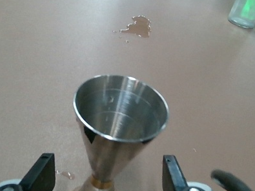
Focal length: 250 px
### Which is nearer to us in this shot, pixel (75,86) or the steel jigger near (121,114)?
the steel jigger near (121,114)

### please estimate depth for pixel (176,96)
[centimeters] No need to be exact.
approx. 34 cm

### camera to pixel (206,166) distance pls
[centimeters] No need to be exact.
approx. 26 cm

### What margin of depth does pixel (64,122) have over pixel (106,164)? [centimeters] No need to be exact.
approx. 13 cm

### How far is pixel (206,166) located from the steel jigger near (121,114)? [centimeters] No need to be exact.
approx. 16 cm

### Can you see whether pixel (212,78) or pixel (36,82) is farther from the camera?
pixel (212,78)

